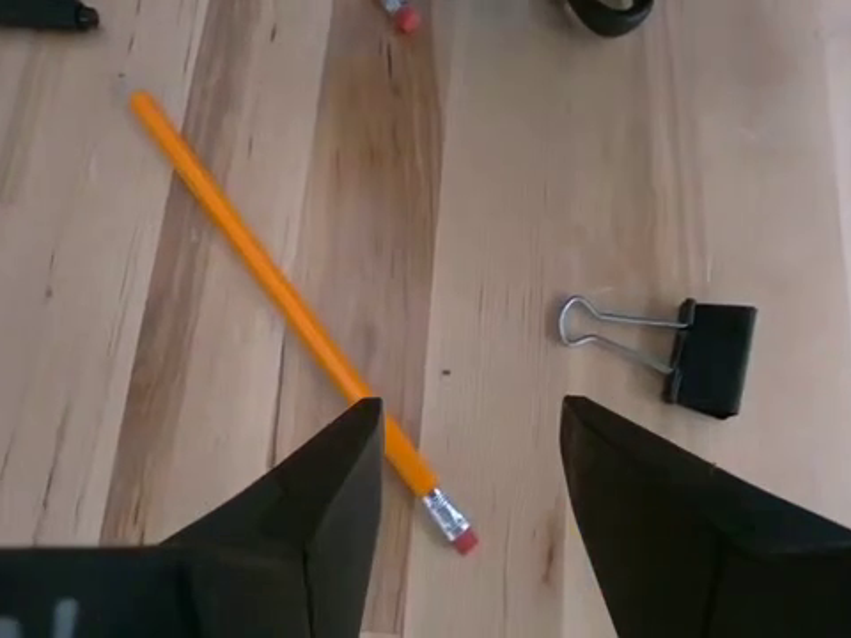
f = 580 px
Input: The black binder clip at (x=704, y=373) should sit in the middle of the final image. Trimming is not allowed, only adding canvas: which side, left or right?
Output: right
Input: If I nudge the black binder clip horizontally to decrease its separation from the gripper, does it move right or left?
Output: left
